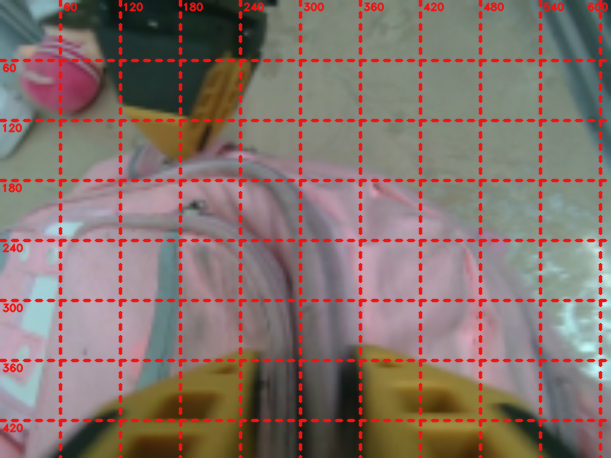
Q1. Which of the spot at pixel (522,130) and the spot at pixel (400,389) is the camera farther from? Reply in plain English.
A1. The farther one is the spot at pixel (522,130).

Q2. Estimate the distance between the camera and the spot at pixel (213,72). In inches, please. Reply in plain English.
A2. Somewhere near 6.5 inches.

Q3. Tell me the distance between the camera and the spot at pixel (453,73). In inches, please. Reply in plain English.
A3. I'd say 12.1 inches.

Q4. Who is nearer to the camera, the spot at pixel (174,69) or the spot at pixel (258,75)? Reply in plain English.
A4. The spot at pixel (174,69) is closer to the camera.

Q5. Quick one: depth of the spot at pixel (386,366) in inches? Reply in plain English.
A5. Roughly 3.1 inches from the viewpoint.

